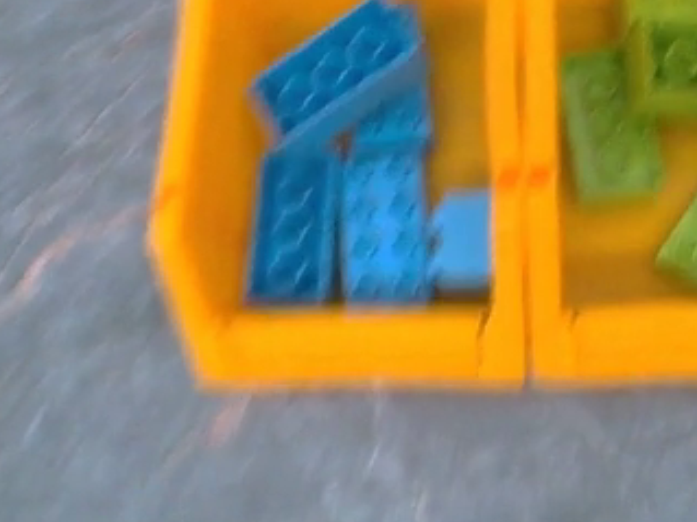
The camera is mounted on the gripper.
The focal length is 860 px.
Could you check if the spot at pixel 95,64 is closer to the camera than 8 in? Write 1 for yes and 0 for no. 0
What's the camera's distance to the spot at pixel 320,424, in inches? About 13.2 in from the camera.
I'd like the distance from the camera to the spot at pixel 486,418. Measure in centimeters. 32.1 cm or so.
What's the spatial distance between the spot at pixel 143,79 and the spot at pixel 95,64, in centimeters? 2.7 cm or so.
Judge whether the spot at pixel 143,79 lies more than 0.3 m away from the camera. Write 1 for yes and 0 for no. 1
